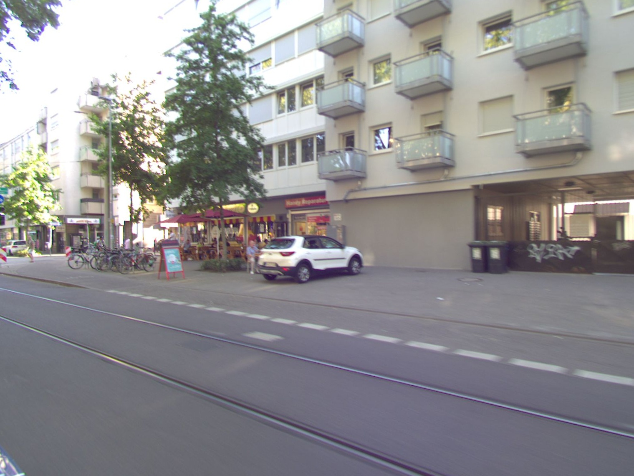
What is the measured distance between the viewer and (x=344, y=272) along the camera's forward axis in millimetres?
14552

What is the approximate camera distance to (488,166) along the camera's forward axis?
14.4 meters

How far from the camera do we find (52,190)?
4528 centimetres

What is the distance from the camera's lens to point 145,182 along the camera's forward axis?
2245cm

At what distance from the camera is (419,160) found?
51.4 feet

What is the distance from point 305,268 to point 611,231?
9.18 m

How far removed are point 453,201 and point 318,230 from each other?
10054 millimetres

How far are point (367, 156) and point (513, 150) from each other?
5.72 m

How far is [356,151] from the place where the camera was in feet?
59.2

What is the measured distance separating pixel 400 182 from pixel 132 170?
15.6 metres

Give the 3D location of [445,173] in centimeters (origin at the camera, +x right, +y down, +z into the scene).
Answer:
(471, -229, 1520)

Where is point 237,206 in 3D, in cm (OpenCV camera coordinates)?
(-489, -186, 2556)

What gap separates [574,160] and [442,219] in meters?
4.71

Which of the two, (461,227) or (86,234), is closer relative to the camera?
(461,227)

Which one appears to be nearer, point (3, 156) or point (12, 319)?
point (12, 319)

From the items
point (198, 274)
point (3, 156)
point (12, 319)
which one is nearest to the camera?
point (12, 319)

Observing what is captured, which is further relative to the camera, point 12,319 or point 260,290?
point 260,290

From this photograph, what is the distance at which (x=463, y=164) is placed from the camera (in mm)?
14964

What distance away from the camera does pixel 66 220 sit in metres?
40.6

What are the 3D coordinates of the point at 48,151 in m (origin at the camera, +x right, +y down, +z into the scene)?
(-29.90, -9.39, 45.98)

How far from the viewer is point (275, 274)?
1282 centimetres

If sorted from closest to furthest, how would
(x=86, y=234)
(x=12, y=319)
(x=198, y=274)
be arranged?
(x=12, y=319) → (x=198, y=274) → (x=86, y=234)

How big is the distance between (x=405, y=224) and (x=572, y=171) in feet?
19.7
